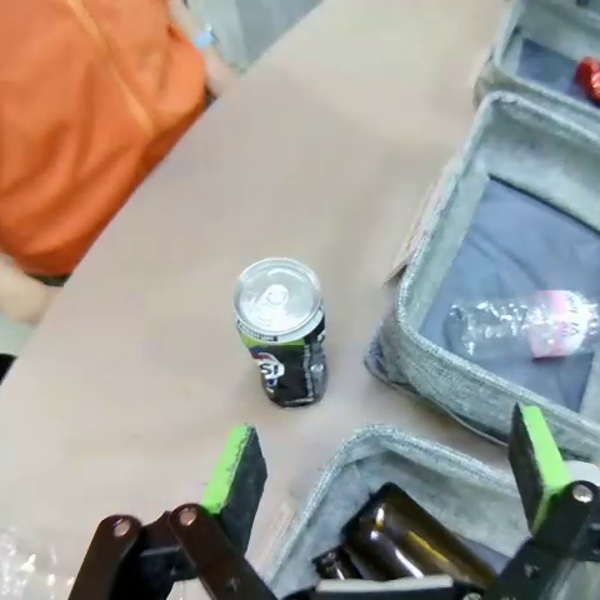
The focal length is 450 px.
the dark can near (280, 315) compared to the labelled plastic bottle near (549, 324), nearer:
the dark can
estimated width of the dark can near (280, 315):
5.0 cm
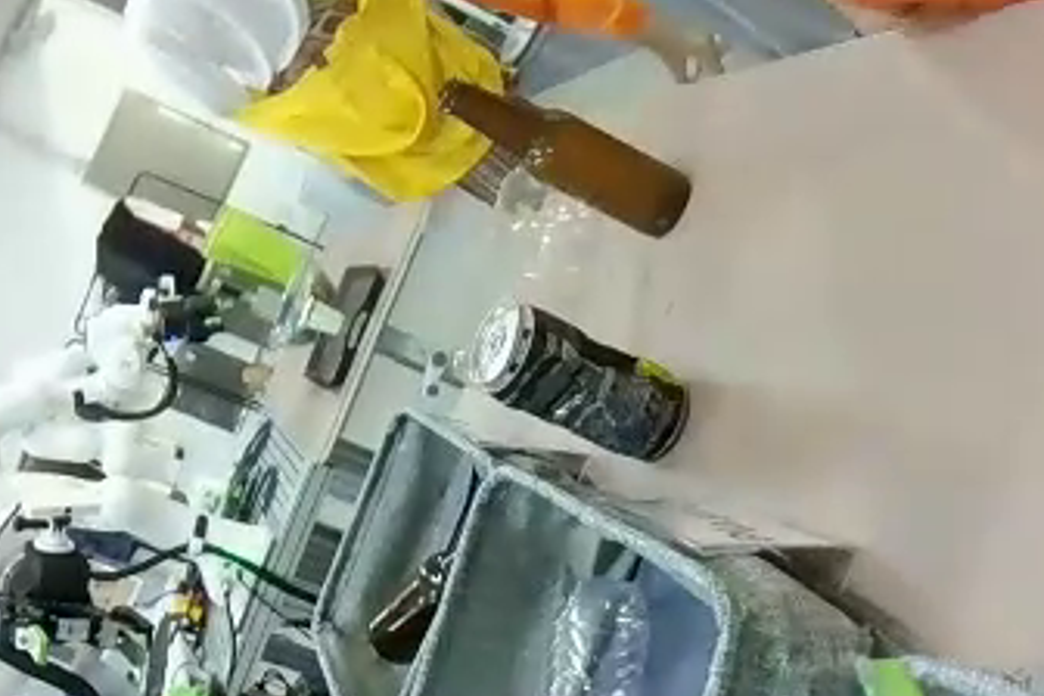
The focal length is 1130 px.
the brown bottle near (563, 150) compared to the dark can near (539, 365), nearer:
the dark can
